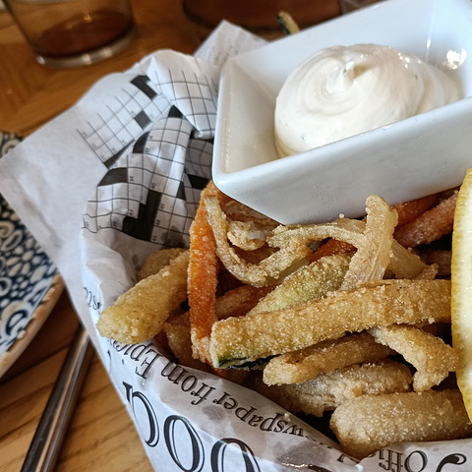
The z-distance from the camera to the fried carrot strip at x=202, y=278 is 0.222 meters.
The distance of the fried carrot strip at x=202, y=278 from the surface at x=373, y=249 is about 0.049 meters.
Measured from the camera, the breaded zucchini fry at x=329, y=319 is 0.197 meters away.
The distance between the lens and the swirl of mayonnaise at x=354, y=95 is 0.236 meters.
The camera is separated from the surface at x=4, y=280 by 0.298 meters.
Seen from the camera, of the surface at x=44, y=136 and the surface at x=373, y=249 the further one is the surface at x=44, y=136.
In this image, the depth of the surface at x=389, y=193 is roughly 0.240 meters.
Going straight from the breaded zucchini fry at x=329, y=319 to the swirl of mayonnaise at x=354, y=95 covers 0.073 meters.
